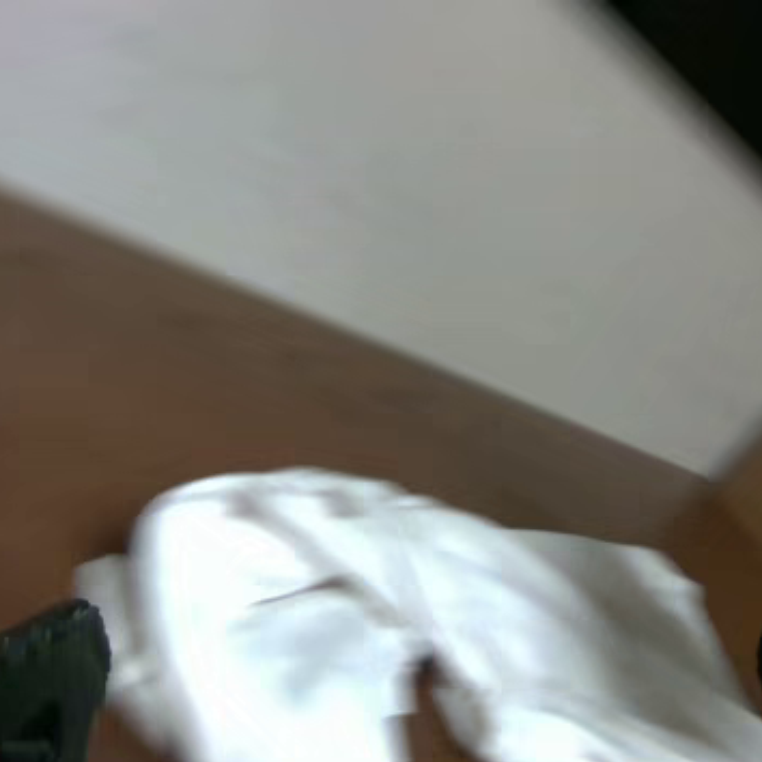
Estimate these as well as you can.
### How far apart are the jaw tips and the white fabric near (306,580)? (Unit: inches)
About 10.0 in.

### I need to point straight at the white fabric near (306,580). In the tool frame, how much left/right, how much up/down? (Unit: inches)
Left by 2.5 in / down by 6.2 in.

